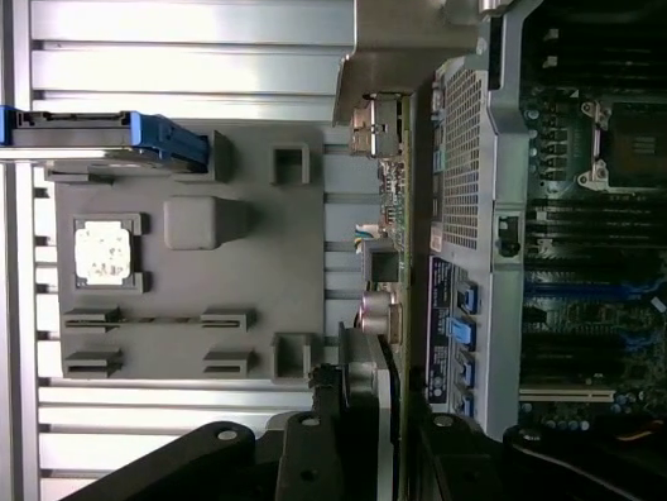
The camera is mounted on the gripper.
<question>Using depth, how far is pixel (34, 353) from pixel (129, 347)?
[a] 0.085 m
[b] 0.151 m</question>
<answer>a</answer>
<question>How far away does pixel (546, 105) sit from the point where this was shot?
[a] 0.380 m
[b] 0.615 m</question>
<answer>a</answer>
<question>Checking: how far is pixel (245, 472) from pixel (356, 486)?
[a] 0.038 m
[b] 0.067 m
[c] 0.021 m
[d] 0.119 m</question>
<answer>a</answer>
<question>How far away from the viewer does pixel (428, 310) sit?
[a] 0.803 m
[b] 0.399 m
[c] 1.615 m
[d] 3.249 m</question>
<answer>b</answer>
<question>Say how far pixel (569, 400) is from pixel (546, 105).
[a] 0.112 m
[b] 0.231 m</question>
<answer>b</answer>
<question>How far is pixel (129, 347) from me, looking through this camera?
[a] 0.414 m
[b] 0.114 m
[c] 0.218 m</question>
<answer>a</answer>
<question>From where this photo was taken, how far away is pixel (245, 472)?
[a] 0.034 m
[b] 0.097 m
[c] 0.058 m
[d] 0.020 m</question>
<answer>b</answer>
